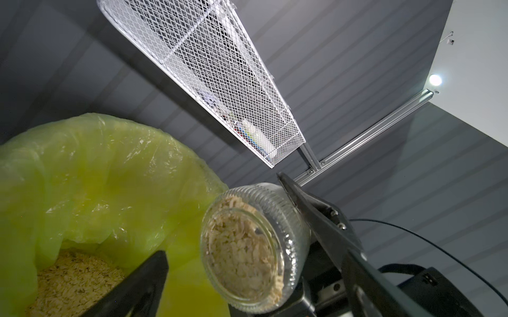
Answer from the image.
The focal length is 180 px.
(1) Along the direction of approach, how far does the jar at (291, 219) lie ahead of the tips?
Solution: 24 millimetres.
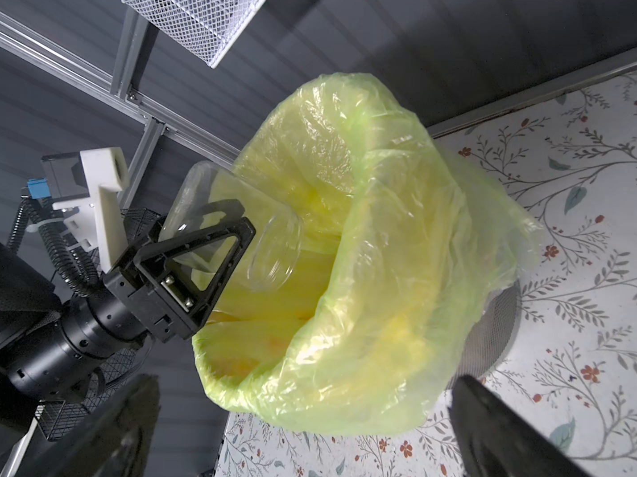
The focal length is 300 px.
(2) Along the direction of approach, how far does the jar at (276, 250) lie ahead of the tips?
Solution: 161 millimetres.
